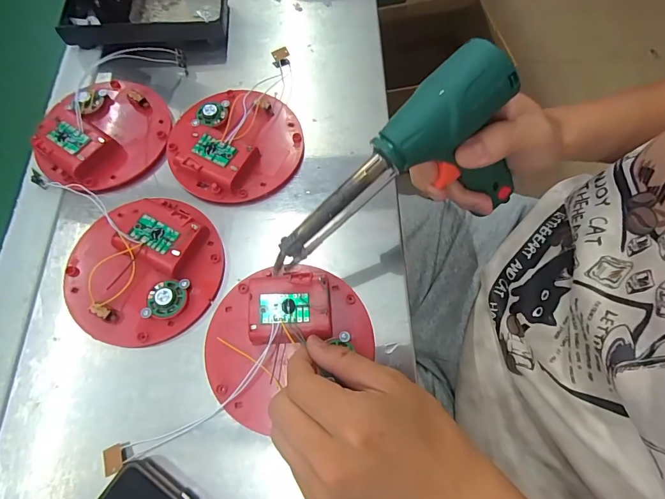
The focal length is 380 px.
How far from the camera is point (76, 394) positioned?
27.5cm

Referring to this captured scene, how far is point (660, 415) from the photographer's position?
0.712ft

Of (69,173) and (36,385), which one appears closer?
(36,385)

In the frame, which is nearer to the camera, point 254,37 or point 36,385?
point 36,385

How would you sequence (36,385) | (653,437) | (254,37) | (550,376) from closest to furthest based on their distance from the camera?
(653,437) < (36,385) < (550,376) < (254,37)

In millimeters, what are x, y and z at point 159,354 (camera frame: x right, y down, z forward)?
(-131, 79, 285)

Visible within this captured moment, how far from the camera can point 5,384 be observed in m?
0.284

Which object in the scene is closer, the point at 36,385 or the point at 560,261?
the point at 36,385

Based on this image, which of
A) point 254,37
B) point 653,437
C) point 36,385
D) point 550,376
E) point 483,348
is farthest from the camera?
point 254,37

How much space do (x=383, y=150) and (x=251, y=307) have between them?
144mm

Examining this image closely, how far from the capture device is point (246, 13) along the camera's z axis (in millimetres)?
419

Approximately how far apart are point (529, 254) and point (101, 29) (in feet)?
1.642

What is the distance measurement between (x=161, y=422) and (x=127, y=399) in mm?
31

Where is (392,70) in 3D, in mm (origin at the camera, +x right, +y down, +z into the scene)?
(166, -493, 1040)

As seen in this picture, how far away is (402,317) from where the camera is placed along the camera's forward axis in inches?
24.60

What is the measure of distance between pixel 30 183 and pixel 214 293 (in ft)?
0.668

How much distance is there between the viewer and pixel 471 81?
0.688 feet

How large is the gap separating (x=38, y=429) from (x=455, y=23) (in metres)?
1.174

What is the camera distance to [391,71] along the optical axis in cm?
104.1

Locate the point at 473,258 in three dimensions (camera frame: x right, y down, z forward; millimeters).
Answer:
(164, 10, 439)

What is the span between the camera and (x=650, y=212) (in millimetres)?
269

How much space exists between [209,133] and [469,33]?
0.985 meters

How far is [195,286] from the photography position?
0.974 ft
